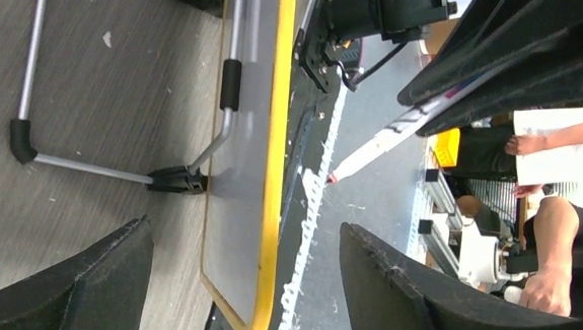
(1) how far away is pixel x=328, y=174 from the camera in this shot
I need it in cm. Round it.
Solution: 56
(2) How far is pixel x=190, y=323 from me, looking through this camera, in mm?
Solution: 354
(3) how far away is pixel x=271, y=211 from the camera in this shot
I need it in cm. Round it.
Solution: 14
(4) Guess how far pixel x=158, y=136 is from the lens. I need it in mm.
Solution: 332
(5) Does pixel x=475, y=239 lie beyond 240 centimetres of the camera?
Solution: No
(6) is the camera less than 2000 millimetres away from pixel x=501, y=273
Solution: Yes
